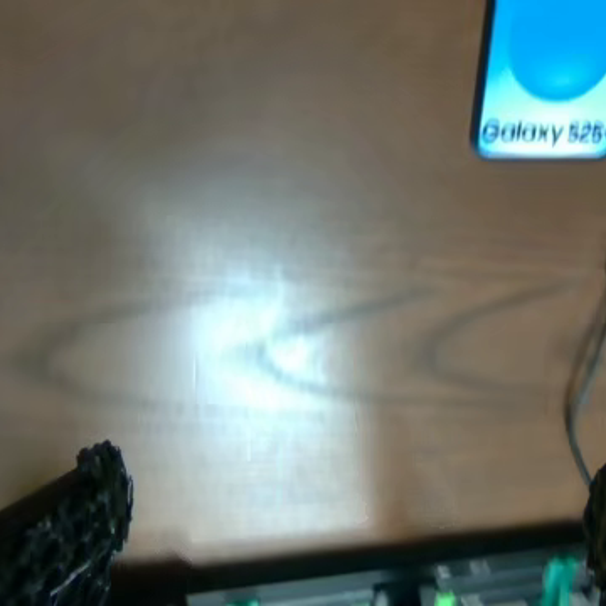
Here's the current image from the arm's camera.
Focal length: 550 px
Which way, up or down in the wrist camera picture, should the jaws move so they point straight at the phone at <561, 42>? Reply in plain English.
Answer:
Up, toward the phone at <561, 42>.
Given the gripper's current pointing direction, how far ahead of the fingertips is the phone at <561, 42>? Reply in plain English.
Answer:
Roughly 20.5 centimetres.
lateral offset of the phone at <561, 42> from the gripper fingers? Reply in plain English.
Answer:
Best guess: 9.3 centimetres right.
